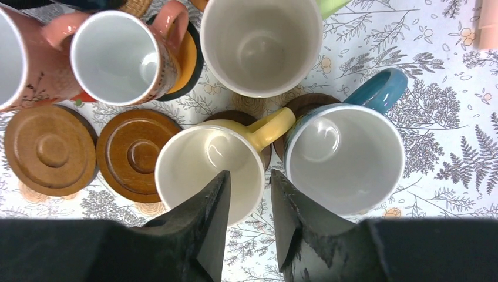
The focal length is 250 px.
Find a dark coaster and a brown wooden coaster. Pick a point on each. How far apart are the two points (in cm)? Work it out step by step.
Dark coaster: at (305, 103), depth ~ 27.2 cm
Brown wooden coaster: at (137, 132), depth ~ 28.4 cm
Offset in the image plane ~ 18.8 cm
Depth offset = 28.4 - 27.2 = 1.2 cm
Total distance = sqrt(offset in the image plane**2 + depth offset**2) = sqrt(18.8**2 + 1.2**2) = 18.8 cm
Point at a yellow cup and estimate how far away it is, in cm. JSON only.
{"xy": [220, 145], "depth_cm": 28.9}
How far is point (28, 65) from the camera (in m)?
0.178
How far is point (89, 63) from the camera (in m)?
0.199
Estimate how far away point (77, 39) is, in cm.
18.7
